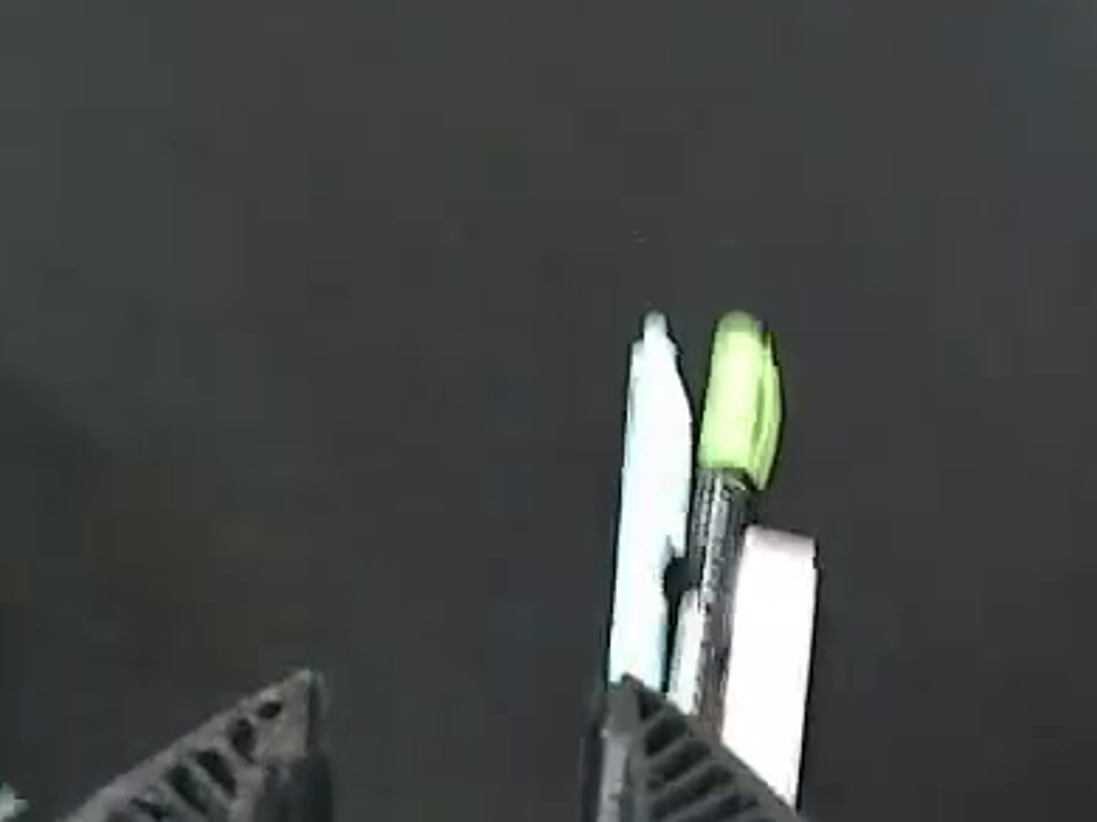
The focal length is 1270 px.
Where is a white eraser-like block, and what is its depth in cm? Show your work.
Position in the image: (769, 654)
Opposite edges: (730, 662), (808, 668)
Size in pixels = sqrt((808 - 730)^2 + (668 - 662)^2) = 78 px
Actual size: about 1.7 cm
Distance from the camera = focal length * actual size / size in pixels = 1270 * 1.7 / 78 = 27.7 cm
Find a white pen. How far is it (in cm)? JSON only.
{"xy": [642, 499], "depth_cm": 28.9}
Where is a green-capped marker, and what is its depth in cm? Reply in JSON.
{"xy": [729, 443], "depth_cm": 28.9}
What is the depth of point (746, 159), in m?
0.331
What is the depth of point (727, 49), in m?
0.345
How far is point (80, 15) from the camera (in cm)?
34.7
